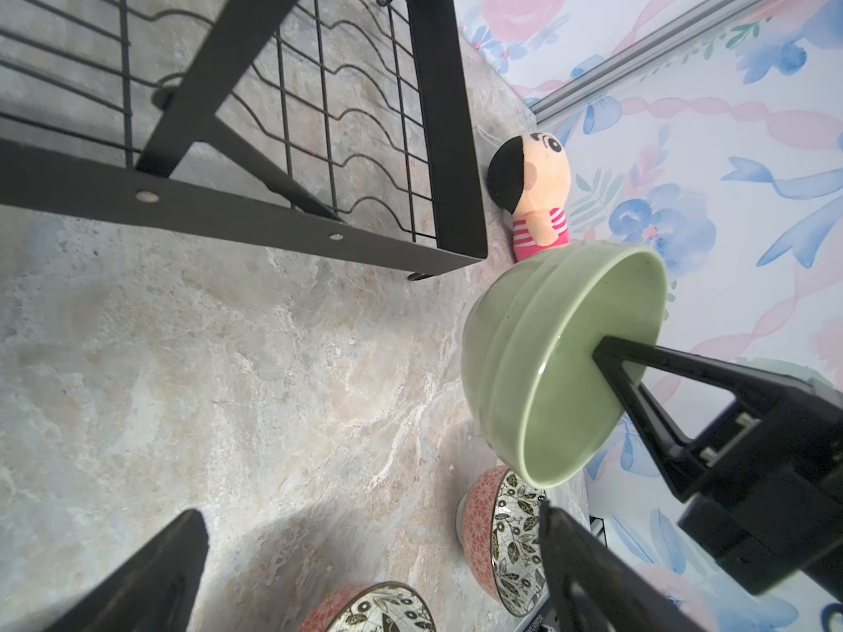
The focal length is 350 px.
Operator: What is the projected distance from the fingertips to the pale green bowl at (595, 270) along the approach direction? No need to be exact.
Robot: About 72mm.
Operator: quick check: the pale green bowl left or right of the tool tip
Robot: Right, as far as I can tell.
Operator: In the tool frame, what's the up/down move from the current aim to the pale green bowl? No need to be exact.
Robot: Roughly 42mm up.
